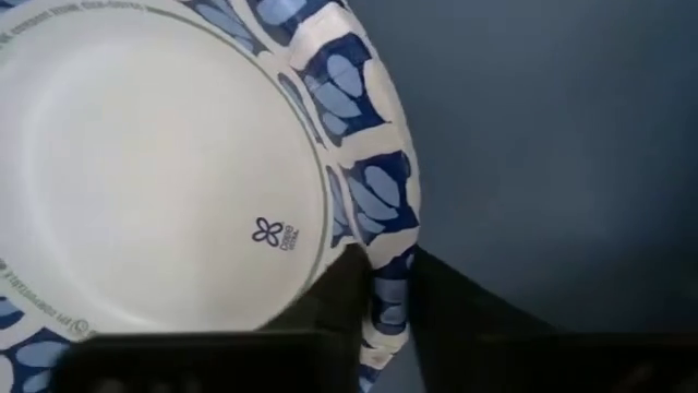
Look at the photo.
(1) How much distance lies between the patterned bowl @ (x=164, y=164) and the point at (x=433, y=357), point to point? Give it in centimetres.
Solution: 10.6 cm
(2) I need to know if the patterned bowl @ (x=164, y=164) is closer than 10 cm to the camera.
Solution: no
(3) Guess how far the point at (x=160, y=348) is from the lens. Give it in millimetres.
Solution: 35 mm
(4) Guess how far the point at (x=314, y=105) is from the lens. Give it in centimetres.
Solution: 8.3 cm
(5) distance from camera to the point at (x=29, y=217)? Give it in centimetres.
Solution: 12.9 cm
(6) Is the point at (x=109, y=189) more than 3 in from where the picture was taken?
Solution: yes
